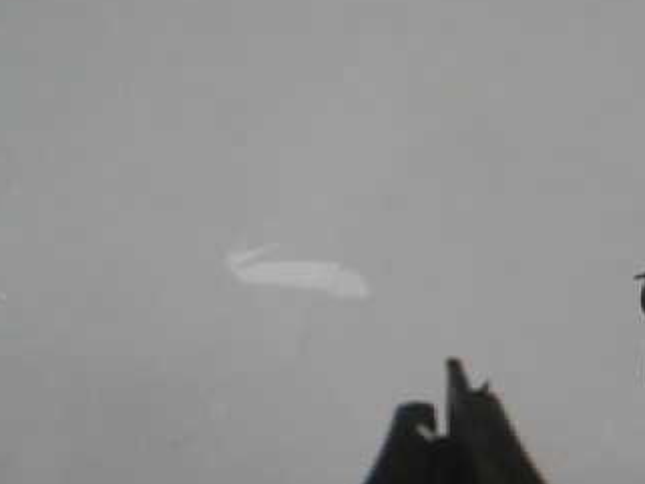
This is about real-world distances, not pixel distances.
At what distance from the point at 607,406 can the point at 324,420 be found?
0.14 meters

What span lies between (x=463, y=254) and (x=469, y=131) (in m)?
0.06

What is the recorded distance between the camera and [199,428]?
0.52 meters

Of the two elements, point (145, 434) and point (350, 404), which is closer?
point (350, 404)

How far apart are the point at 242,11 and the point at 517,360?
0.25 meters

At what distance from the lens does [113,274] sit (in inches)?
22.03

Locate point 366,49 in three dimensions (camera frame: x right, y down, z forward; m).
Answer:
(0.023, -0.099, 0.506)

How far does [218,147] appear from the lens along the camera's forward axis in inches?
21.25

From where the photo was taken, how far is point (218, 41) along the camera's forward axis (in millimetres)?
551

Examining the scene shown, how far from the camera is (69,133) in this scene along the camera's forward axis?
0.59 meters

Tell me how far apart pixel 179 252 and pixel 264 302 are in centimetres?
6.1

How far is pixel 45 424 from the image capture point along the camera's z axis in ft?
1.85

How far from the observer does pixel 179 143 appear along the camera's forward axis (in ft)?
1.81

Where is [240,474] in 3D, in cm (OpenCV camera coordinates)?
(-4.0, 11.4, 50.1)

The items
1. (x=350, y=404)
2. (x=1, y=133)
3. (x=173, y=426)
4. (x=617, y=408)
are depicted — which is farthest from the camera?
(x=1, y=133)

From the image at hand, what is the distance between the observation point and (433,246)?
47.0 centimetres

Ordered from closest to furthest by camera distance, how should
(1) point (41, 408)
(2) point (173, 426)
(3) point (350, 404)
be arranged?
1. (3) point (350, 404)
2. (2) point (173, 426)
3. (1) point (41, 408)

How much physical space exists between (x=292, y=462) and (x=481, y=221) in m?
0.15

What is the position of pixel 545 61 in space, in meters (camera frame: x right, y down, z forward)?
(0.105, -0.086, 0.458)

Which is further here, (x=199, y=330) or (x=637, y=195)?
(x=199, y=330)

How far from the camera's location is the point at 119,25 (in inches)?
23.08

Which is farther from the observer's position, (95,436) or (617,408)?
(95,436)

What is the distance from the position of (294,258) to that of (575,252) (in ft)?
0.48
